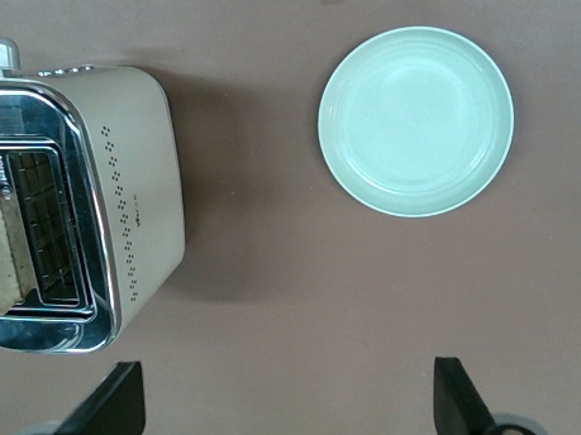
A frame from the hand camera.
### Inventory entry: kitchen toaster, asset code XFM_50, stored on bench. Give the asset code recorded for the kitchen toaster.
XFM_50

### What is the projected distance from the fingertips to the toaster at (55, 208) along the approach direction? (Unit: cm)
Approximately 26.8 cm

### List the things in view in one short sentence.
A toaster with a slice of bread in it, a round plate and two dark gripper fingers are in view on a plain surface.

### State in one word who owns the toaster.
Unknown; the photo can't show that.

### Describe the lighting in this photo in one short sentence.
The lighting is fairly even, with a soft shadow falling to the right of the toaster.

